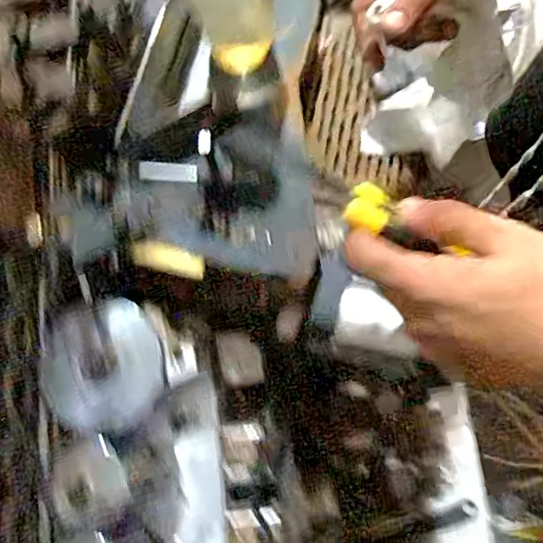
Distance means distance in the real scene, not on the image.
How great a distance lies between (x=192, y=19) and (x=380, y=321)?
1.122 feet

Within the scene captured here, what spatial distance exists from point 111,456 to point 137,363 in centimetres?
7.0

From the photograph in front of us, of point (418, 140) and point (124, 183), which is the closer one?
point (124, 183)

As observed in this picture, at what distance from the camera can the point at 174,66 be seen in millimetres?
531

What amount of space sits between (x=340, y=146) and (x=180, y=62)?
0.601 feet

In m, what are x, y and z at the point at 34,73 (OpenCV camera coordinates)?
(-0.183, -0.153, 0.412)

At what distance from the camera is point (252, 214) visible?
1.632 feet

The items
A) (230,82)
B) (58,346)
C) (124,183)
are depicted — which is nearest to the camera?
(58,346)

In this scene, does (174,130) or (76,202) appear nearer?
(76,202)

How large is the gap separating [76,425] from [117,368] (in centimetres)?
5.0

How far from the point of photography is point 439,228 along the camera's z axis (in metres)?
0.283

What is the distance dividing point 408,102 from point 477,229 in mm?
278

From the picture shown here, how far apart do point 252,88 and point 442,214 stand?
0.992ft

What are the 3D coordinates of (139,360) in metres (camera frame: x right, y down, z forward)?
(-0.104, 0.070, 0.419)

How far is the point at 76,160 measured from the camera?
0.449 m

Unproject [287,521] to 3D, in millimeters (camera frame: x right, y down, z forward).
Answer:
(15, 241, 516)

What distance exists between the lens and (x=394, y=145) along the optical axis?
0.563 metres

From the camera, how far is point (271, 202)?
0.511 m

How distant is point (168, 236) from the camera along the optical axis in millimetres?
458

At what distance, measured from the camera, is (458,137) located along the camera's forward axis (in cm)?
55.5

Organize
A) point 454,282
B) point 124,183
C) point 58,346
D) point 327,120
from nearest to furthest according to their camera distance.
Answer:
point 454,282 < point 58,346 < point 124,183 < point 327,120

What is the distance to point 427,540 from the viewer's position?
0.683 meters
